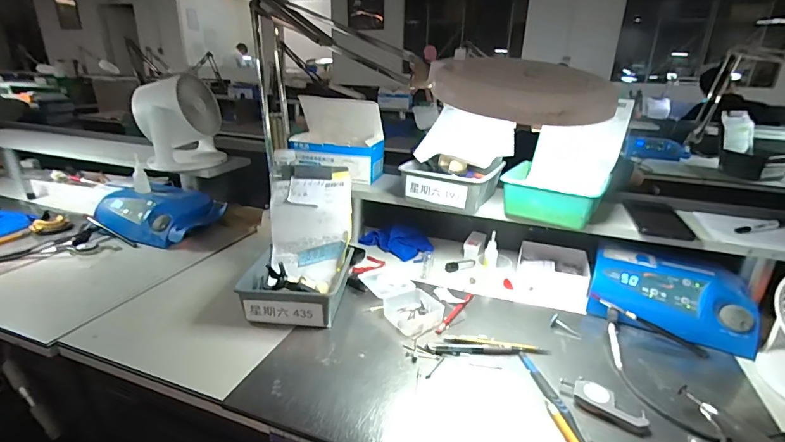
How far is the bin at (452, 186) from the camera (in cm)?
77.8
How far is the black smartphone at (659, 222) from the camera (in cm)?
71.8
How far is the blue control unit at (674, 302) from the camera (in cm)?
66.2
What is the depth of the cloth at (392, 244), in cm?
89.9
